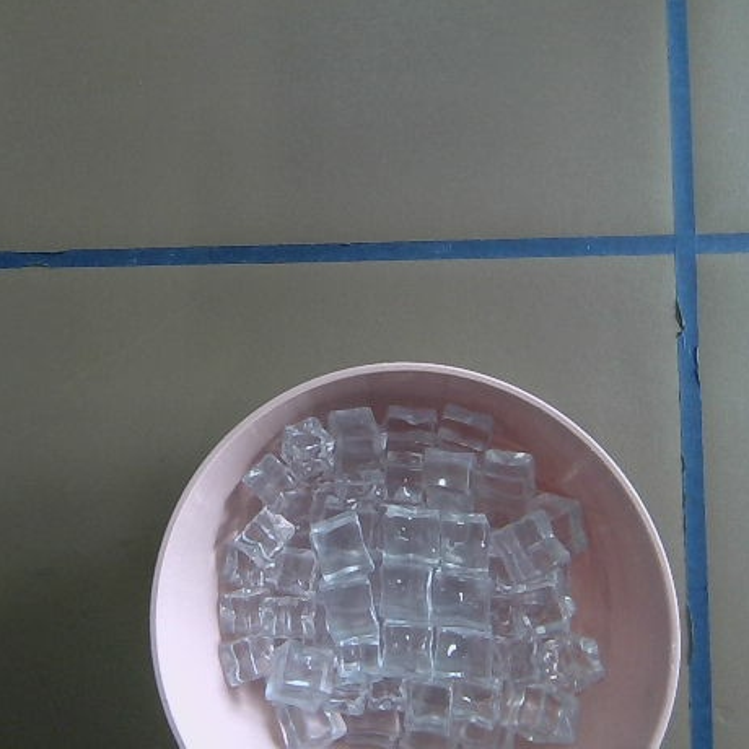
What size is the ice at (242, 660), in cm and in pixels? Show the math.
True span ≈ 2.2 cm
Edges: (222, 665), (270, 655)
Span in pixels = √((270 - 222)² + (665 - 655)²) = 49 px
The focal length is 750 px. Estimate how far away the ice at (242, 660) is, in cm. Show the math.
Depth = focal length · true span / span in pixels = 750 · 2.2 / 49 = 33.7 cm
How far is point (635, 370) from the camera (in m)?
0.381
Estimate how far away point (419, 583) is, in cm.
33.1
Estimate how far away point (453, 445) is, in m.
0.337
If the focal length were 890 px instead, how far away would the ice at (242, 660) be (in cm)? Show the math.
Depth = focal length · true span / span in pixels = 890 · 2.2 / 49 = 40.0 cm
